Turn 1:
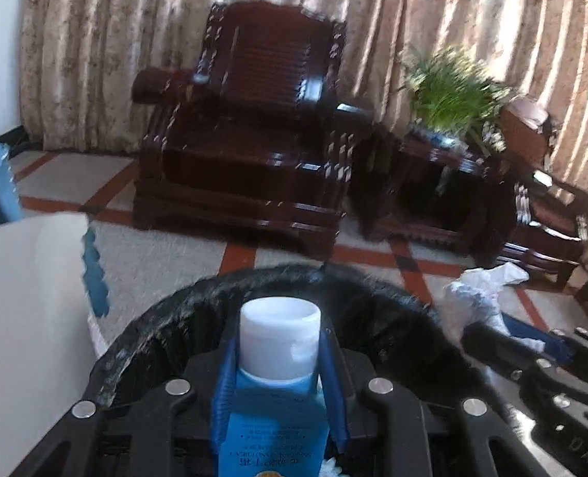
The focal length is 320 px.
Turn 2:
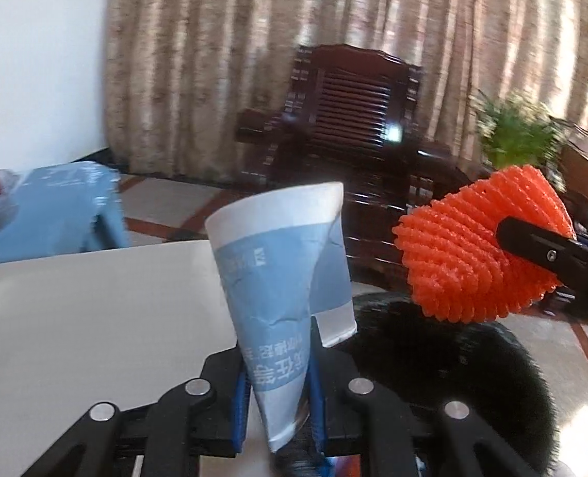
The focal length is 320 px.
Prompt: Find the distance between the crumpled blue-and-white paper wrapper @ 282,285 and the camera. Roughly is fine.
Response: The crumpled blue-and-white paper wrapper @ 282,285 is at a depth of 86 mm.

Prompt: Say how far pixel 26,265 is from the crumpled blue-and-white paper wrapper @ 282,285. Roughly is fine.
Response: Taking depth into account, pixel 26,265 and the crumpled blue-and-white paper wrapper @ 282,285 are 521 mm apart.

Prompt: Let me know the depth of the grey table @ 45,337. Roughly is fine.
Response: The picture puts the grey table @ 45,337 at a depth of 279 mm.

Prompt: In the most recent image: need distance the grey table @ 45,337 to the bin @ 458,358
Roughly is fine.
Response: In the real scene, the grey table @ 45,337 and the bin @ 458,358 are separated by 532 mm, point to point.

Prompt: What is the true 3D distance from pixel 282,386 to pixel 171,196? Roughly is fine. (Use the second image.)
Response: The straight-line distance between pixel 282,386 and pixel 171,196 is 1943 mm.

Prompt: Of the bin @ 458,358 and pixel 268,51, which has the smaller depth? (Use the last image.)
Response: Looking at the bin @ 458,358 and pixel 268,51, the camera sits closer to the bin @ 458,358.

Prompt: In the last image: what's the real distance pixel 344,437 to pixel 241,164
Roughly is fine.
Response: The 3D distance between pixel 344,437 and pixel 241,164 comes to 2016 mm.

